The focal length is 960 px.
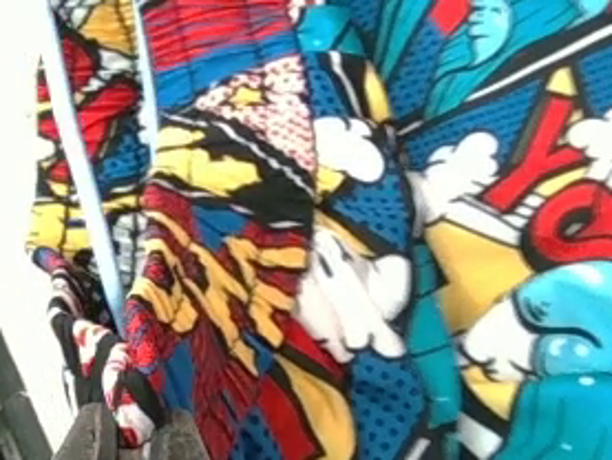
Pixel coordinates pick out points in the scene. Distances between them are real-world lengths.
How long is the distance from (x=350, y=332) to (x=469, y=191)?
2.98 inches

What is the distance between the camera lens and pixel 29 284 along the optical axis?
1.181 ft

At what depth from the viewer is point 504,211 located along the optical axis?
29.0 centimetres

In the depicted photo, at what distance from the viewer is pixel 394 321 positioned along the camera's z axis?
0.818 ft

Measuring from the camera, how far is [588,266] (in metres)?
0.262

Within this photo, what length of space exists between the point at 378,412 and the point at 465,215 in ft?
0.261

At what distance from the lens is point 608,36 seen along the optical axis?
0.301m

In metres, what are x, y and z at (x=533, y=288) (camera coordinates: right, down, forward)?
(0.059, 0.016, 0.263)

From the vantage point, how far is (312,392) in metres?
0.236

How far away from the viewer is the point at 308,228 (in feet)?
0.819

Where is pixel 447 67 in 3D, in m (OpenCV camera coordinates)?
(0.043, -0.051, 0.316)

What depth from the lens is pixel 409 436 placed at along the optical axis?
0.781 feet

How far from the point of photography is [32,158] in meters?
0.375

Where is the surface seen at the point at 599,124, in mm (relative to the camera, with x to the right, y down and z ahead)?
(83, -30, 293)
